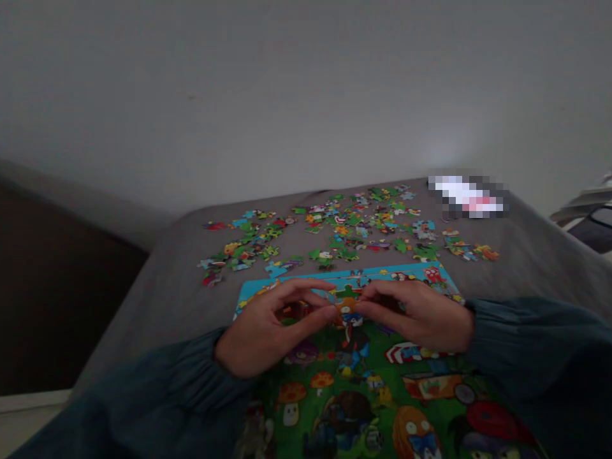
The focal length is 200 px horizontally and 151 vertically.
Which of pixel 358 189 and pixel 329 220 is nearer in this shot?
pixel 329 220

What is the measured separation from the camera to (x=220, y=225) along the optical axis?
439 mm

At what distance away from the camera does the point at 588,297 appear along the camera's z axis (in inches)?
7.64

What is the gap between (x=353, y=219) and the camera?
0.386m

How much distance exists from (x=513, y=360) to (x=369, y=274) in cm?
18.2

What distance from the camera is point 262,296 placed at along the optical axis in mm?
202

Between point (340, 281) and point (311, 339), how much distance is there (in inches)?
3.82

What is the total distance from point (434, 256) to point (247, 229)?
1.106 feet

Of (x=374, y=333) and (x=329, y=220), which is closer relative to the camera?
(x=374, y=333)

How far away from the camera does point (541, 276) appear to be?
0.752ft

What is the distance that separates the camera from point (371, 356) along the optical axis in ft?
0.701

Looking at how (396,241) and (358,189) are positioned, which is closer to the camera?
(396,241)

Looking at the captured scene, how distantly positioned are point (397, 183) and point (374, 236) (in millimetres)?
204

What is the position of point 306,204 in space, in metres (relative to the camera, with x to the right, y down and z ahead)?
(0.003, -0.072, 0.441)

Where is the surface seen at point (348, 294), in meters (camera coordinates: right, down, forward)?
(0.044, 0.087, 0.202)

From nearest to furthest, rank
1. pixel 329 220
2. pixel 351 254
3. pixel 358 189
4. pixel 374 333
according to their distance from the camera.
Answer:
pixel 374 333, pixel 351 254, pixel 329 220, pixel 358 189

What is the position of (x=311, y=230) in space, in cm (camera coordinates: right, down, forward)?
(1.4, 0.3, 38.5)

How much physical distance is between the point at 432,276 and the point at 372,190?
0.276 metres

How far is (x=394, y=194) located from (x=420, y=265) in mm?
224

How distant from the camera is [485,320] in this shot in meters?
0.149

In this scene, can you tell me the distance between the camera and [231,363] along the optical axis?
6.97 inches

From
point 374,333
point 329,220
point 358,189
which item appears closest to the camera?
point 374,333

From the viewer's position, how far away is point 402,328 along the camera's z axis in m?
0.172
